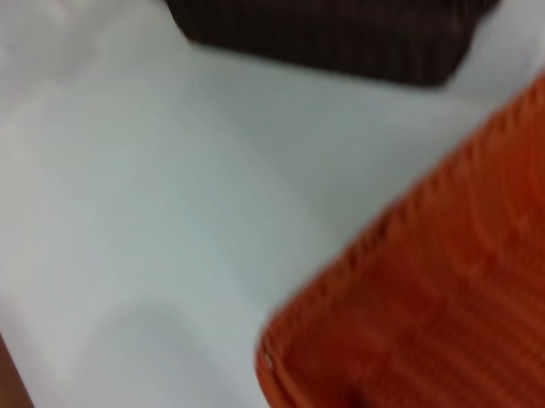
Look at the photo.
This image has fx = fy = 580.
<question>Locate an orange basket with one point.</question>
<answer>[444, 314]</answer>
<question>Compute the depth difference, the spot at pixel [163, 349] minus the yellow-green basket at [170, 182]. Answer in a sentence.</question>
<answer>I don't see the yellow-green basket anywhere in the frame.</answer>
